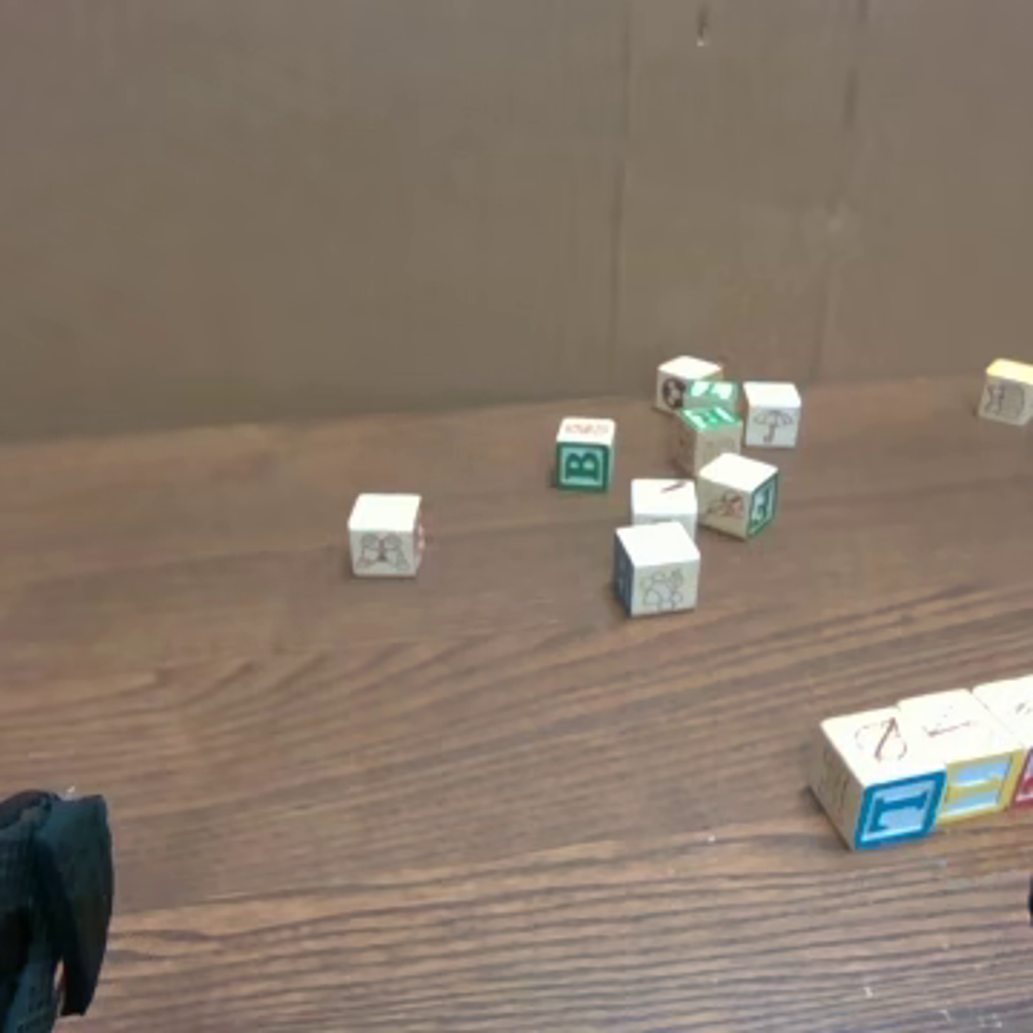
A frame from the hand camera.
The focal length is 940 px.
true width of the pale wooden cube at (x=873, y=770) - 0.043 meters
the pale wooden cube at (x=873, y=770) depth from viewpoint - 0.296 meters
